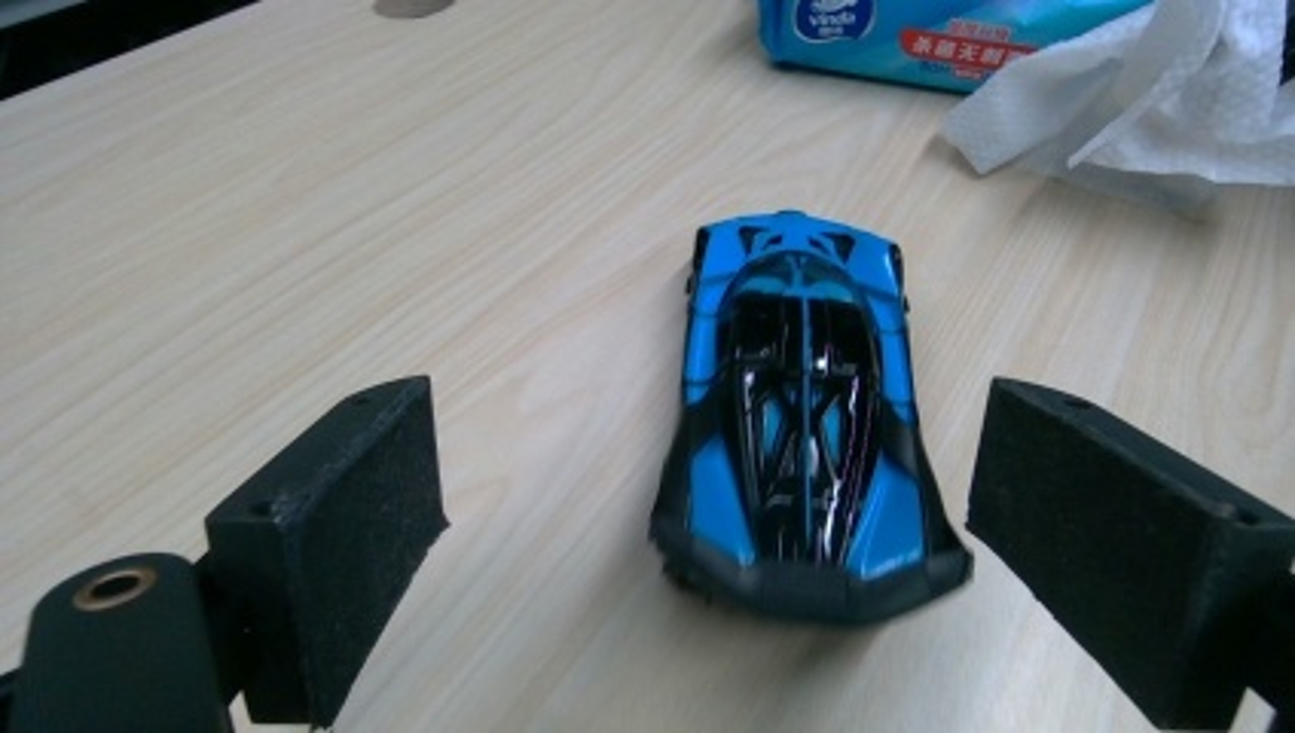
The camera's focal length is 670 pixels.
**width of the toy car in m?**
0.064 m wide.

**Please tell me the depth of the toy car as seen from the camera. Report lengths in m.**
Roughly 0.144 m.

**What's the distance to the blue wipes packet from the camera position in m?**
That's 0.290 m.

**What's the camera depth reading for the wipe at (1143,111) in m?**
Roughly 0.214 m from the viewpoint.

